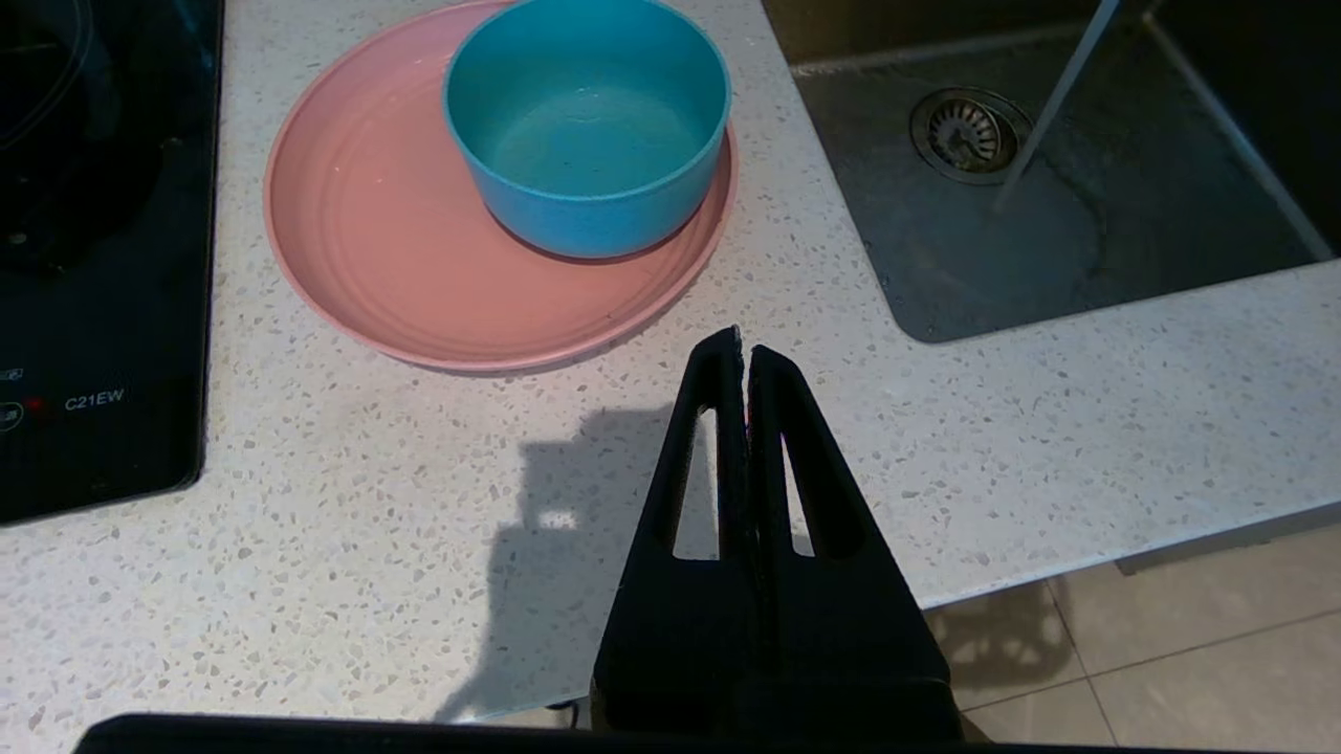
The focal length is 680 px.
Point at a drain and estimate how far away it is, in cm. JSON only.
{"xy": [970, 129], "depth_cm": 63.5}
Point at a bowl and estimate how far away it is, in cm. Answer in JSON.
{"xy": [589, 85], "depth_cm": 31.2}
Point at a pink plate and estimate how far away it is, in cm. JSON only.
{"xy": [398, 254], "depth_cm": 29.4}
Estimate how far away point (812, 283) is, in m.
0.30
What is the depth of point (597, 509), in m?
0.26
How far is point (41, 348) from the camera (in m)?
0.28
